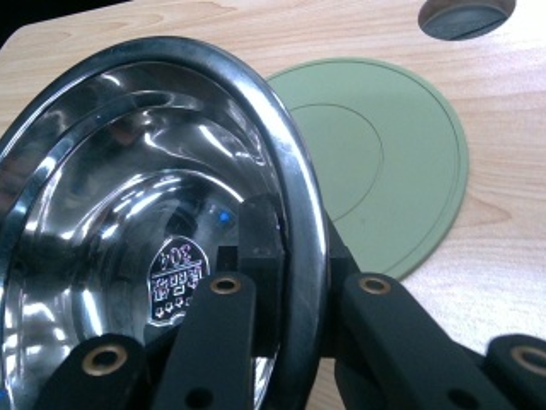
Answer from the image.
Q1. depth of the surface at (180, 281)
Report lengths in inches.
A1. Estimated at 6.5 in.

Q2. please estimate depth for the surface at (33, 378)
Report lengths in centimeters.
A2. Looks like 15.3 cm.

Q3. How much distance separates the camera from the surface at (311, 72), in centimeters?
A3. Somewhere near 24.4 cm.

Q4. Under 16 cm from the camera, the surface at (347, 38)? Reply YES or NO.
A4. NO.

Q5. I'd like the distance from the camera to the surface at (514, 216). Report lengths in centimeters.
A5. Its depth is about 16.7 cm.

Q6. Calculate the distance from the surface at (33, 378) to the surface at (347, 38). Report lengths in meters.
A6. Best guess: 0.260 m.

